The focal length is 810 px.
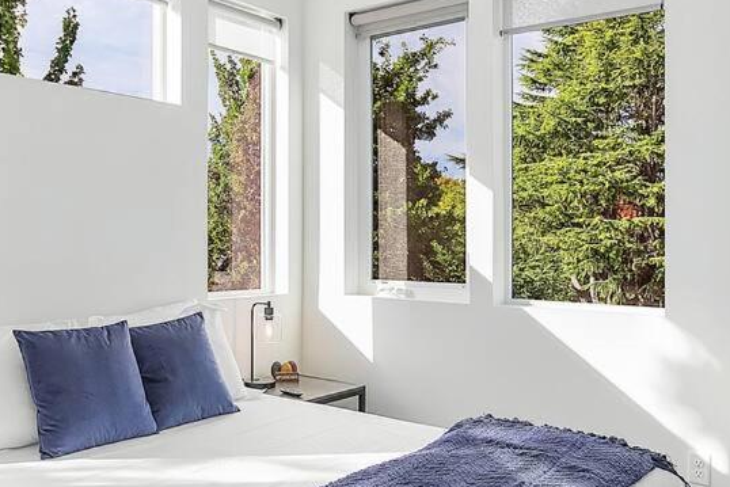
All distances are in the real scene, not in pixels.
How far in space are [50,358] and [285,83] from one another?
7.38 ft

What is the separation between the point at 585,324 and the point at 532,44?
1.30 meters

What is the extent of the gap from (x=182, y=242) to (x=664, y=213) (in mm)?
2091

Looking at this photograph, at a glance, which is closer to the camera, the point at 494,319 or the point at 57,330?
the point at 57,330

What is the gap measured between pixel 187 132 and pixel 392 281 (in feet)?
4.32

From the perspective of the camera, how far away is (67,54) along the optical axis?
3315 mm

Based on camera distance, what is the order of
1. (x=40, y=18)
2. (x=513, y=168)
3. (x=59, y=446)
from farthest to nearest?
(x=513, y=168), (x=40, y=18), (x=59, y=446)

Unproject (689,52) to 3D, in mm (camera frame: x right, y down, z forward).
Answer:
(1258, -744, 3272)

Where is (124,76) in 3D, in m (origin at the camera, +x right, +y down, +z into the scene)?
(-1.09, -0.75, 3.57)

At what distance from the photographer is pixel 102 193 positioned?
334 cm

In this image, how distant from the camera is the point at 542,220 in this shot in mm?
3735

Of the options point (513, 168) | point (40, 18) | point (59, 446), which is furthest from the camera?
point (513, 168)

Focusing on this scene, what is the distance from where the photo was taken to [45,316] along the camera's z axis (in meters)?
3.11

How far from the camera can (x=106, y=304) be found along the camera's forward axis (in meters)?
3.34

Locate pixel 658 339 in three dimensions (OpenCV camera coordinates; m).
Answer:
(1.17, 0.39, 3.32)

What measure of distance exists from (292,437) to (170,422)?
0.46 meters

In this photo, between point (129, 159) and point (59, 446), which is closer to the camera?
point (59, 446)

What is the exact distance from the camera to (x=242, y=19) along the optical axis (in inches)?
164

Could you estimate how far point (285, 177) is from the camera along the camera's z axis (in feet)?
14.3

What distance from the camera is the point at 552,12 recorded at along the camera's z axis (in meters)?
3.68

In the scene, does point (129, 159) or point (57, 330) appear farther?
point (129, 159)

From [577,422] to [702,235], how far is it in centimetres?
93

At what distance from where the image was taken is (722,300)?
125 inches
